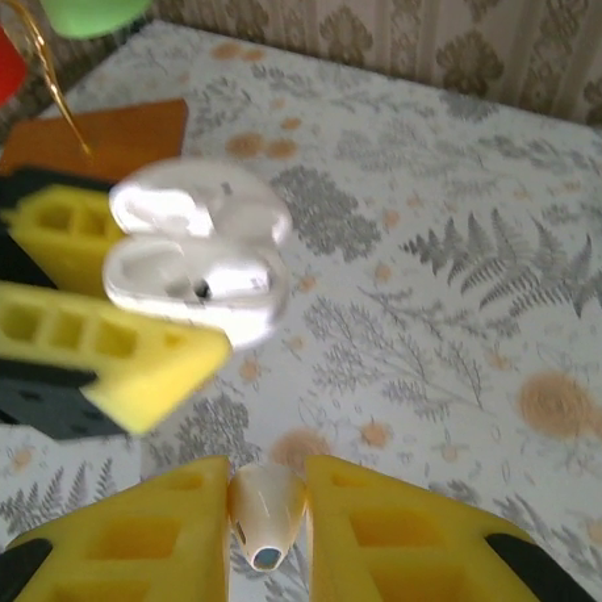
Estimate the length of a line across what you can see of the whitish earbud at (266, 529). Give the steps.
Real size ≈ 1.7 cm
Opposite edges: (266, 464), (266, 571)
Apparent size = 571 - 464 = 107 px
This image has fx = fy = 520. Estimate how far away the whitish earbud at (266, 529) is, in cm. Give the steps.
Depth = focal length × real size / apparent size = 520 × 1.7 / 107 = 8.3 cm
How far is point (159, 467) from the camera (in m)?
0.366
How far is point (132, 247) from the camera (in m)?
0.137
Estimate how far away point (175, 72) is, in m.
0.636
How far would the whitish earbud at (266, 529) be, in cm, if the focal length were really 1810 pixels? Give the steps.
Depth = focal length × real size / apparent size = 1810 × 1.7 / 107 = 28.8 cm
